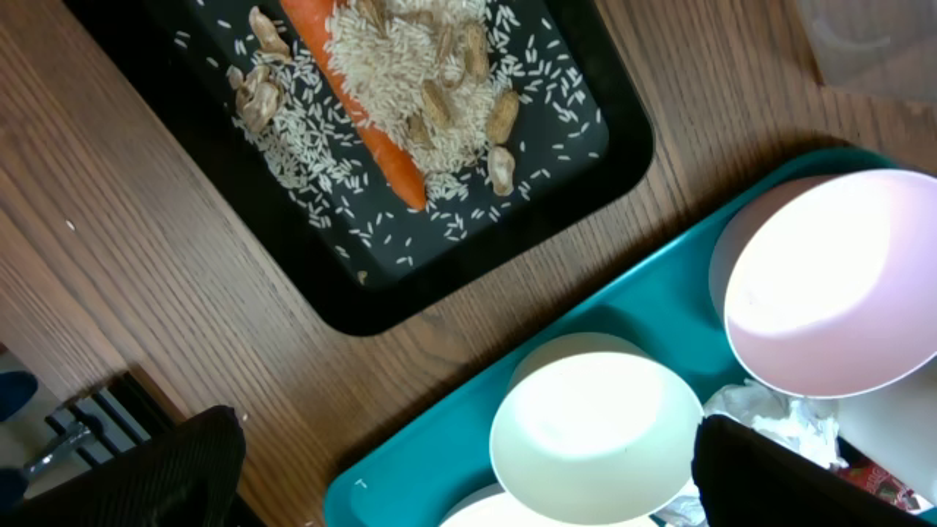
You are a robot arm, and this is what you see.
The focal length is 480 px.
Along the gripper's forward direction, how far do the fingertips have left to the carrot?
[1] 16.3 cm
[2] 8.4 cm
[3] 31.3 cm
[4] 4.4 cm
[1]
In the wrist image, what vertical offset does the carrot have from the end effector's pointing axis?
[1] up by 7.6 cm
[2] down by 7.6 cm
[1]
to point at the shallow black rectangular tray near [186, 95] how must the gripper move in left right and up down
[1] right by 14.0 cm, down by 4.5 cm
[2] left by 14.0 cm, down by 4.5 cm
[3] left by 14.0 cm, up by 4.5 cm
[4] right by 14.0 cm, up by 4.5 cm
[3]
Report the distance the shallow black rectangular tray lies ahead of the fingertips along the gripper's heading.
[1] 8.2 cm
[2] 25.7 cm
[3] 17.5 cm
[4] 12.0 cm
[3]
